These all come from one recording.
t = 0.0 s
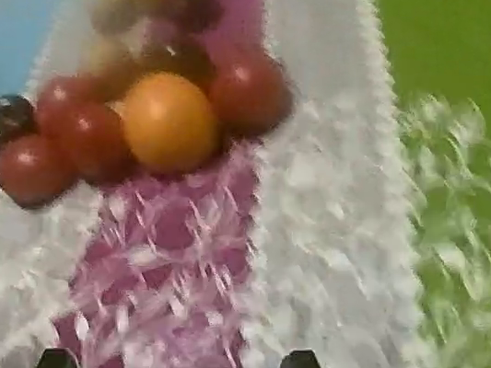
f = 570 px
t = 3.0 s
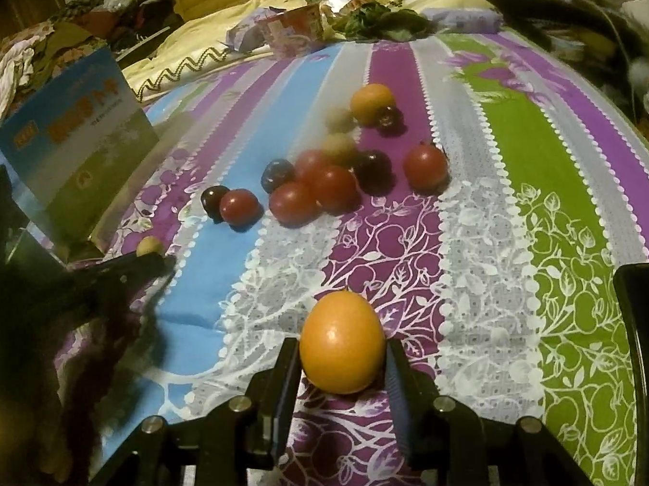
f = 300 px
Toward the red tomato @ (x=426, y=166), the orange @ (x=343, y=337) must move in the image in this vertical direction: up.
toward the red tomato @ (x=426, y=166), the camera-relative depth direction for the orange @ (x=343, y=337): farther
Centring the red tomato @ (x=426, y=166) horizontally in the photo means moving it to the left.
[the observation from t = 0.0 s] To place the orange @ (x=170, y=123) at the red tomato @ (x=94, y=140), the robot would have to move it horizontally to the left in the image.
